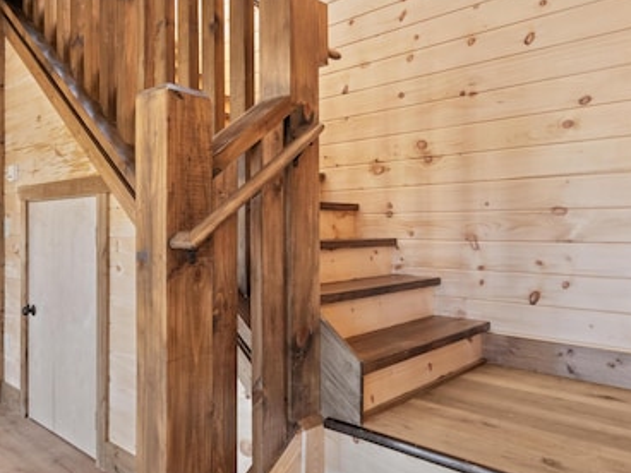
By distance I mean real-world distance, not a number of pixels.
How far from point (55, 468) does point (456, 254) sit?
2.34 metres

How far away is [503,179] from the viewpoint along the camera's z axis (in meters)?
2.27

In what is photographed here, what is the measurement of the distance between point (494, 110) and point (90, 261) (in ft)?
7.36

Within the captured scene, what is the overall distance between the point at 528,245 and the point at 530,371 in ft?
1.77

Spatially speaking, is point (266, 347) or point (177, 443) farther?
point (266, 347)

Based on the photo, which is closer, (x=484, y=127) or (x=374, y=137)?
(x=484, y=127)

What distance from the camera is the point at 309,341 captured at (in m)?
1.64

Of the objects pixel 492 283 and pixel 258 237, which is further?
pixel 492 283

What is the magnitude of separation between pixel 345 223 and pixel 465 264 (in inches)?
28.3

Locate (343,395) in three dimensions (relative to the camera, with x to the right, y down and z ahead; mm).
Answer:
(92, 513, 1609)

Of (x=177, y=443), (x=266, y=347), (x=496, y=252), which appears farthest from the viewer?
(x=496, y=252)

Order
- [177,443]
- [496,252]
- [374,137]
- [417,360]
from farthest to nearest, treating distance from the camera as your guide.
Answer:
[374,137] → [496,252] → [417,360] → [177,443]

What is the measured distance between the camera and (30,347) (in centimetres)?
331

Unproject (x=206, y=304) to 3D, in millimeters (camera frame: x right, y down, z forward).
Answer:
(-289, 182, 1340)

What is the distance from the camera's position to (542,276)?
7.05 ft

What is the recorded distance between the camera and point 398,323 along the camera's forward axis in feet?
7.29

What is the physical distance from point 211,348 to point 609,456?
1122mm

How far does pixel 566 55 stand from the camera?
2.07 m

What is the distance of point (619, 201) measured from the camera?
1939 millimetres

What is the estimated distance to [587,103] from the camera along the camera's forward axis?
2017mm

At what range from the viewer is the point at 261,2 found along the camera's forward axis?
1.68 meters

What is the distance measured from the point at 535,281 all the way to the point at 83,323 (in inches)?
93.8

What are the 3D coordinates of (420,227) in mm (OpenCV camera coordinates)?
(541, -45, 2568)
